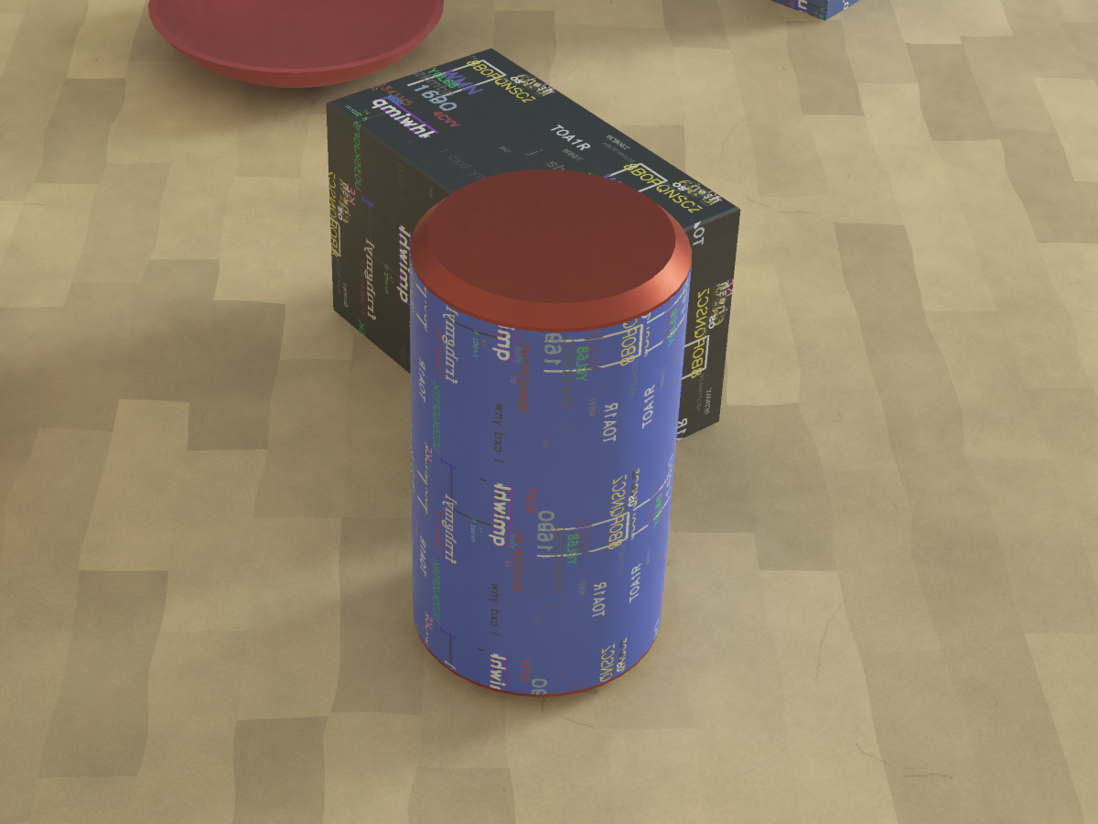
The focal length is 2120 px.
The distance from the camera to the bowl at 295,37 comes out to 82.1 cm.
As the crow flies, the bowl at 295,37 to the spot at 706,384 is 27.9 cm.
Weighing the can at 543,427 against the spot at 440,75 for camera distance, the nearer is the can at 543,427.
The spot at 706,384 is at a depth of 62.5 cm.
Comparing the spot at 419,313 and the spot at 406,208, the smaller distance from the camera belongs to the spot at 419,313.
